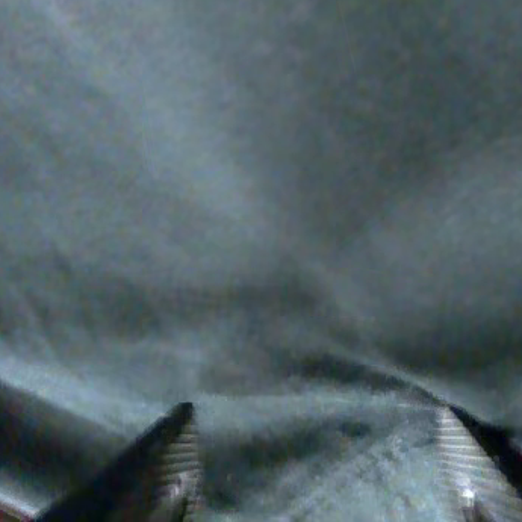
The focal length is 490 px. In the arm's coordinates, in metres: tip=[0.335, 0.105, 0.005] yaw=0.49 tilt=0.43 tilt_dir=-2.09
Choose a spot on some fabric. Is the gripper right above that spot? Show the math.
Fabric: at (307, 205)
Where the gripper would land: (344, 397)
Gap right in the image ≈ -0.010 m
Gap up in the image ≈ 0.041 m
Image right, in the arm's axes = (cos(yaw), sin(yaw)) = (cos(0.49), sin(0.49)) = (0.882, 0.471)
Image up, in the arm's axes = (-sin(yaw), cos(yaw)) = (-0.471, 0.882)
Move = gap right × image right + gap up × image up = -0.010 × (0.882, 0.471) + 0.041 × (-0.471, 0.882) = (-0.028, 0.031) m
Target = tip + move = (0.335, 0.105) + (-0.028, 0.031) = (0.307, 0.136) m
Length of the move = √((-0.028)² + 0.031²) = 0.042 m
Lined up (within 0.02 m)? 0.042 ≥ 0.02, so no
